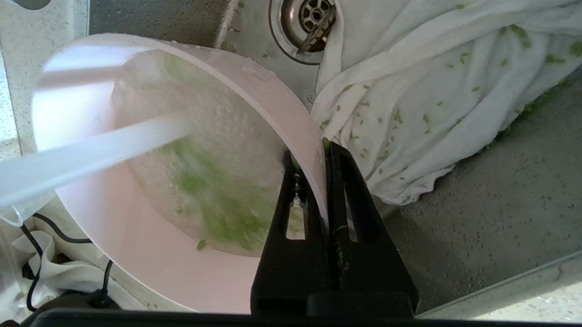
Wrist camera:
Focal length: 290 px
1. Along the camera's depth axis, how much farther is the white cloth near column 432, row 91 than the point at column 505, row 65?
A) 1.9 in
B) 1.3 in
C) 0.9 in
A
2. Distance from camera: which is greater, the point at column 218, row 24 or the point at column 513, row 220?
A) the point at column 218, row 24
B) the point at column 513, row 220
A
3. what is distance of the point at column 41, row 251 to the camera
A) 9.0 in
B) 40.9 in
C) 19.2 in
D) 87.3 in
C
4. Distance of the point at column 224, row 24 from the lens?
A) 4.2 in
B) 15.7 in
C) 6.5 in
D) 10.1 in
B
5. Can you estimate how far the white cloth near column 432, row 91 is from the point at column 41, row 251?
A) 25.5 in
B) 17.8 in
A
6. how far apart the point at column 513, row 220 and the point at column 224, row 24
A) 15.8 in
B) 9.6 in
A
